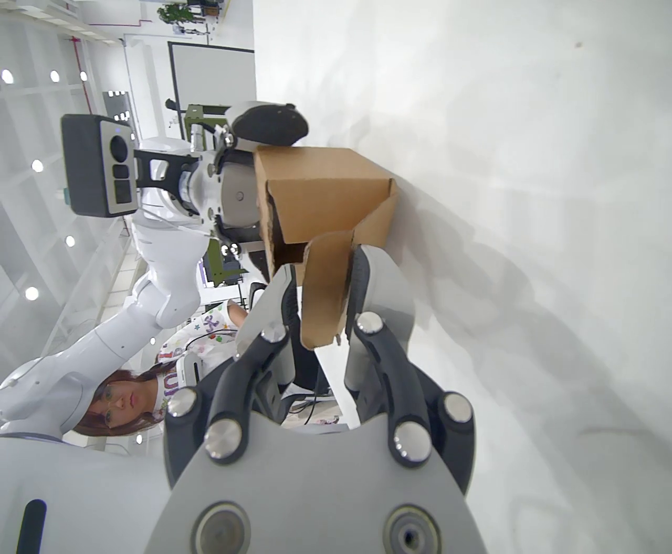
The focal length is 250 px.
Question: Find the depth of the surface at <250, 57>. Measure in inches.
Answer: approximately 46.8 in

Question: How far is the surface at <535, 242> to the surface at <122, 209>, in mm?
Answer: approximately 246 mm

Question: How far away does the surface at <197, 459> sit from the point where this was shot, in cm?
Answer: approximately 5.1 cm

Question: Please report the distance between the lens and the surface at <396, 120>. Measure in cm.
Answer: approximately 16.5 cm

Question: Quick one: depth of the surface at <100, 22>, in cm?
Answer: approximately 391.1 cm

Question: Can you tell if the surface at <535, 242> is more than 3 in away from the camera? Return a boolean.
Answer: true

